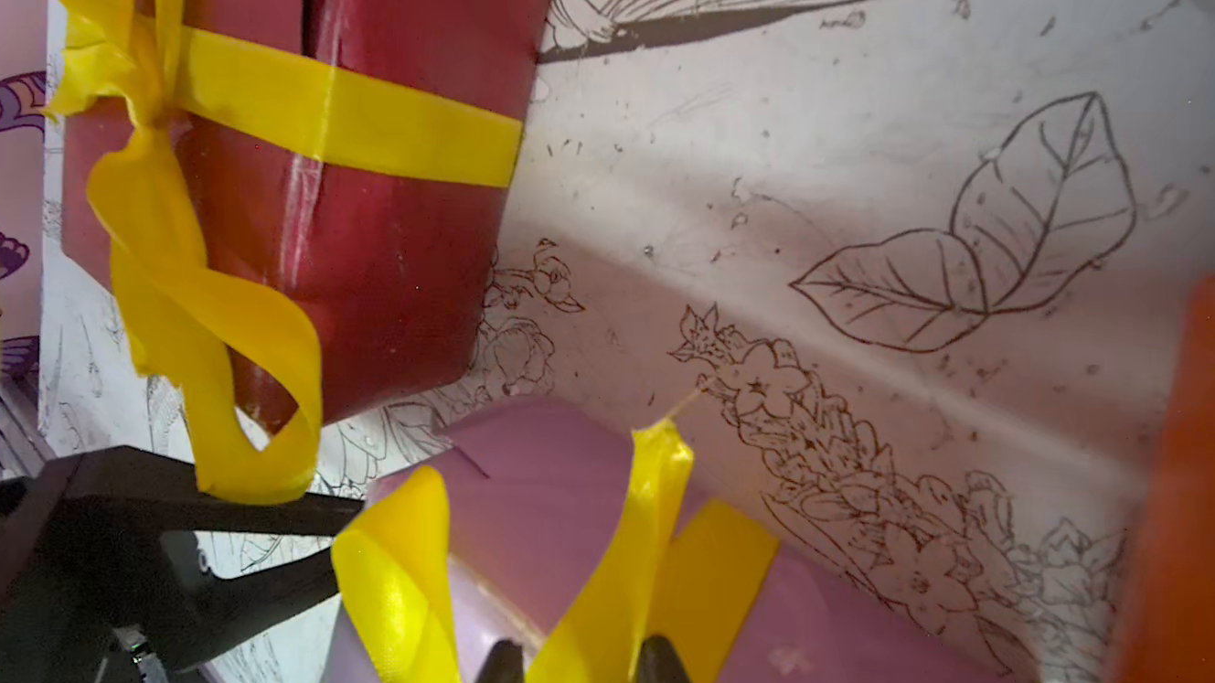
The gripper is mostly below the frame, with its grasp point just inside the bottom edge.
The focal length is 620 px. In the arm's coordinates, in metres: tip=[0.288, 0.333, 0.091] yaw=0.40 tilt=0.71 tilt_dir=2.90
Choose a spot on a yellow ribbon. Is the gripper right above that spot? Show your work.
Yellow ribbon: pixel (679, 590)
Where the gripper would land: (580, 676)
Offset right in the picture ≈ 0.001 m
Offset up in the picture ≈ 0.000 m
Picture right, in the arm's axes = (cos(yaw), sin(yaw)) = (cos(0.40), sin(0.40)) = (0.921, 0.389)
Picture up, in the arm's axes = (-sin(yaw), cos(yaw)) = (-0.389, 0.921)
Move = offset right × picture right + offset up × picture up = 0.001 × (0.921, 0.389) + 0.000 × (-0.389, 0.921) = (0.001, 0.000) m
Goal = tip + move = (0.288, 0.333) + (0.001, 0.000) = (0.289, 0.333) m
Distance to move = √(0.001² + 0.000²) = 0.001 m
Lined up (within 0.02 m)? 0.001 < 0.02, so yes
